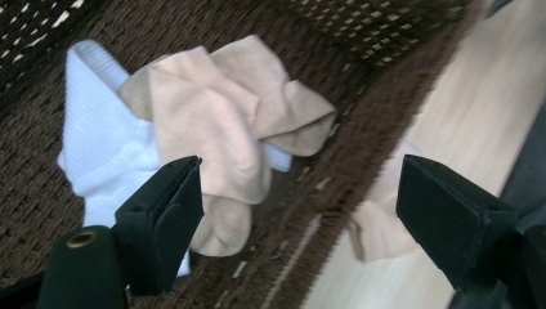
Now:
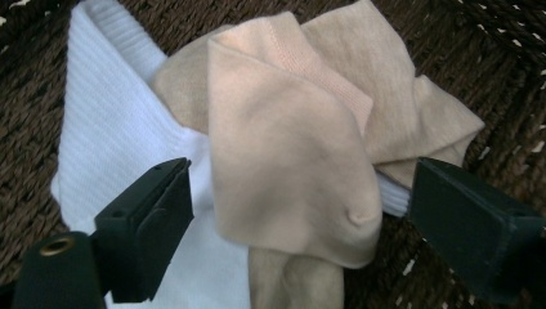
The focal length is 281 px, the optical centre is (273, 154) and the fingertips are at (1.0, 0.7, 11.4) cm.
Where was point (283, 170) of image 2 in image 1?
[200, 142]
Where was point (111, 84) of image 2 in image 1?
[93, 95]
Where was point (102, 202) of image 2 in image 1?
[90, 167]
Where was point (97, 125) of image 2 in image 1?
[86, 119]
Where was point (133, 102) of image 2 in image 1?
[108, 105]
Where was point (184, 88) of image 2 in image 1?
[139, 95]
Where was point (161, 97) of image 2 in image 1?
[125, 101]
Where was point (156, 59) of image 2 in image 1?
[122, 77]
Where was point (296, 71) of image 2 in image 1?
[207, 82]
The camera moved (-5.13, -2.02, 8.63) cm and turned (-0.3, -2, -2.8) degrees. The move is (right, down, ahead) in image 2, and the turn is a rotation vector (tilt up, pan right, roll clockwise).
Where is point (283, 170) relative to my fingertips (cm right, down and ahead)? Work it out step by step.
In image 1: (200, 142)
Lens distortion: small
With the camera's turn undone = (200, 142) rotated by (0.3, 2, 2.8) degrees = (211, 137)
Shift in x = 211 - 283 = -72 px
Pixels from centre = 211 - 273 = -62 px
Depth = (focal length * move right - pixels from centre * move ahead) / shift = (281 * (-5.13) - (-62) * 8.63) / (-72) = (-1441.53 - (-535.06)) / (-72) = -906.47 / (-72) = 12.6 cm
Right of the camera = (x - centre x) * depth / focal length = (283 - 273) * 12.6 / 281 = 0.4 cm
Down from the camera = (y - centre y) * depth / focal length = (170 - 154) * 12.6 / 281 = 0.7 cm
Offset = (right, down, depth) - fingertips = (0.4, 0.7, 12.6) - (1.0, 0.7, 11.4) = (-0.6, 0.0, 1.2) cm
If I closed now, would that point be between the fingertips? maybe
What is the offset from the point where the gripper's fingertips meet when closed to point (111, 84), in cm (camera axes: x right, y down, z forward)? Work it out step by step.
In image 1: (93, 95)
Lens distortion: small
With the camera's turn undone = (93, 95) rotated by (0.3, 2, 2.8) degrees = (109, 86)
Shift in x = 109 - 111 = -2 px, too small to triangulate
Depth: about 12.2 cm
Right of the camera = (x - centre x) * depth / focal length = (111 - 273) * 12.2 / 281 = -7.0 cm
Down from the camera = (y - centre y) * depth / focal length = (84 - 154) * 12.2 / 281 = -3.0 cm
Offset = (right, down, depth) - fingertips = (-7.0, -3.0, 12.2) - (1.0, 0.7, 11.4) = (-8.0, -3.7, 0.8) cm
If I closed now, would that point be between the fingertips? no
